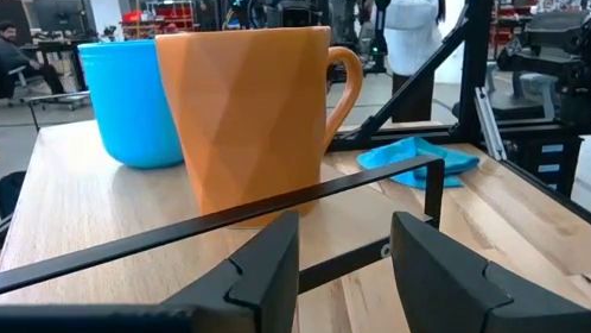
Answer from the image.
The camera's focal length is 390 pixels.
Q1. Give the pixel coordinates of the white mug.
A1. Not found.

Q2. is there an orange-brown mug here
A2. Yes.

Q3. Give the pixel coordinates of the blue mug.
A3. <129, 101>

